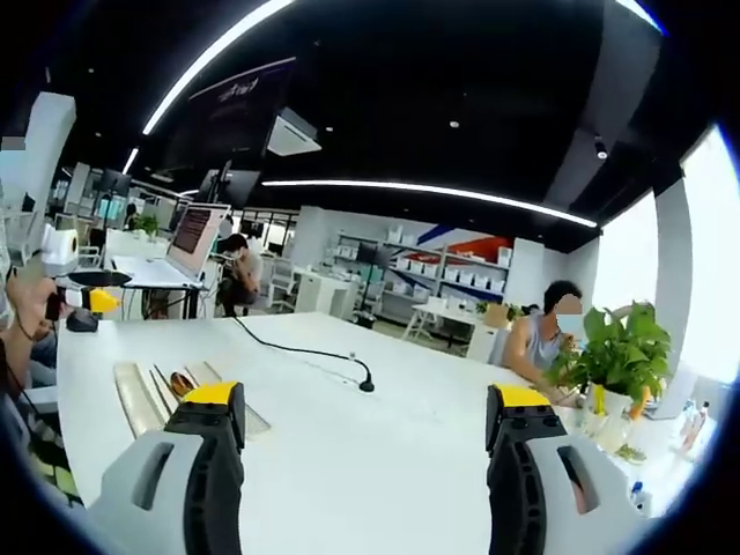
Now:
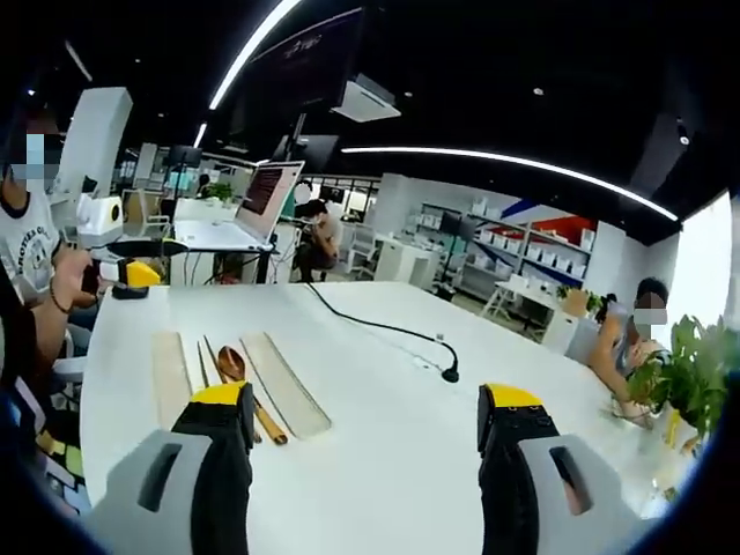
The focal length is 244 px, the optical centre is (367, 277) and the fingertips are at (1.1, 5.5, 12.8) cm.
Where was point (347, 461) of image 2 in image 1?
[291, 460]
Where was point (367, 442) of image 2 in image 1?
[304, 443]
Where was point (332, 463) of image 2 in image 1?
[280, 462]
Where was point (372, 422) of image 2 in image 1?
[306, 427]
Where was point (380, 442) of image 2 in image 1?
[316, 442]
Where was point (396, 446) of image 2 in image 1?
[329, 444]
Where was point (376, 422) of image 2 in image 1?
[309, 427]
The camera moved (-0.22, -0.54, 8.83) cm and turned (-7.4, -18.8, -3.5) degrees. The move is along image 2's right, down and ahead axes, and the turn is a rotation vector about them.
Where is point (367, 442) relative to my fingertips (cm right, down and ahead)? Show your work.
In image 1: (304, 443)
Lens distortion: too large to triangulate
Depth by eye ≈ 25.1 cm
Right of the camera ≈ -0.1 cm
Down from the camera ≈ 20.3 cm
Offset = (right, down, depth) - fingertips = (-0.1, 20.3, 25.1) - (1.1, 5.5, 12.8) = (-1.2, 14.8, 12.3) cm
Is that point where the fingertips would close? no
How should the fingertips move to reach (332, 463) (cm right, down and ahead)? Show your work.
In image 1: (280, 462)
Lens distortion: significant, but it mostly cancels in the depth
Without the rotation = (280, 462) rotated by (7.4, 18.8, 3.5) degrees = (358, 405)
Disparity in y = 405 - 463 = -58 px
Pixels from centre = 405 - 277 = 128 px
Depth = (focal length * move down - pixels from centre * move ahead) / disparity = (244 * (-0.54) - 128 * 8.83) / (-58) = (-131.76 - 1130.24) / (-58) = -1262 / (-58) = 21.8 cm
Right of the camera ≈ -4.0 cm
Down from the camera ≈ 21.3 cm
Offset = (right, down, depth) - fingertips = (-4.0, 21.3, 21.8) - (1.1, 5.5, 12.8) = (-5.1, 15.8, 9.0) cm
Is that point where the fingertips would close? no
